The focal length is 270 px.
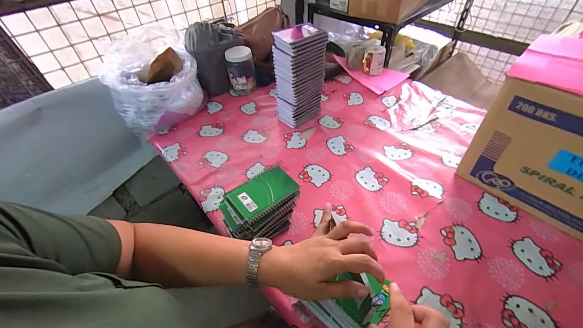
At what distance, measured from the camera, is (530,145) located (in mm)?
555

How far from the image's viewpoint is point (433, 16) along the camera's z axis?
167.5cm

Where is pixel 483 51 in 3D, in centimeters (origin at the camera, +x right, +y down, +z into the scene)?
(112.0, -65.6, 158.0)

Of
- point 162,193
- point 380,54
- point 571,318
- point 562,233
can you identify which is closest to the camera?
point 571,318

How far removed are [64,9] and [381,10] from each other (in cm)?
141.3

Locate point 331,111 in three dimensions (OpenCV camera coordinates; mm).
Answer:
(144, -188, 970)

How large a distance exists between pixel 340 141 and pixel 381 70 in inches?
17.91

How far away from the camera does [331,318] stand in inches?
18.42

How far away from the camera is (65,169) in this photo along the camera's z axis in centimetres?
85.4

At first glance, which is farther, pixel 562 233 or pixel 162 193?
pixel 162 193

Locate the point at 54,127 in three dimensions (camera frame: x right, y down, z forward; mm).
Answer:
(-726, -112, 831)

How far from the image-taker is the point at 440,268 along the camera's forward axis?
557 millimetres

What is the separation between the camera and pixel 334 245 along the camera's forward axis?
34.3 centimetres

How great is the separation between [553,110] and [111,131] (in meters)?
1.179

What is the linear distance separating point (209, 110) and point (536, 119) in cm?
90.9

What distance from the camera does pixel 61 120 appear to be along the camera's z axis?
33.19 inches

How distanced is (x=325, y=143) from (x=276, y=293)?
46.2 cm

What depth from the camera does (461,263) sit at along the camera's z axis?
1.840 ft

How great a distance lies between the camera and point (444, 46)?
151.7 centimetres

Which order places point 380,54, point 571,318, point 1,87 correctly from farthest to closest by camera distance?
point 380,54 → point 1,87 → point 571,318

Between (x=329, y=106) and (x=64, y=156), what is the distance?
0.881 meters

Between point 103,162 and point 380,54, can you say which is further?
point 380,54

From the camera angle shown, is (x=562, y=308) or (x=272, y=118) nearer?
(x=562, y=308)
